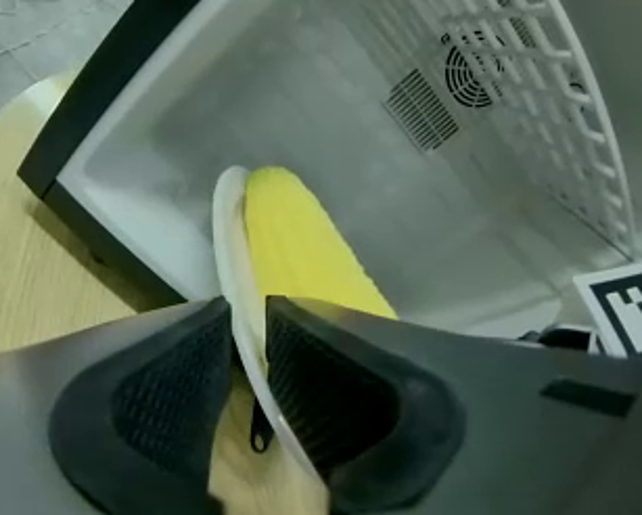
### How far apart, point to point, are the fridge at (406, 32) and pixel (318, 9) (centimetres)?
About 9 cm, straight-line.

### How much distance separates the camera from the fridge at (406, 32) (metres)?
Estimated at 0.27 m.

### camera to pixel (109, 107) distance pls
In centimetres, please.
Around 10 cm.

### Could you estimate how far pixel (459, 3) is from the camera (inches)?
8 in, roughly.

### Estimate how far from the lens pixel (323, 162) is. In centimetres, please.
Depth: 34 cm.

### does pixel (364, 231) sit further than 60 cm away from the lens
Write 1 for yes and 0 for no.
0

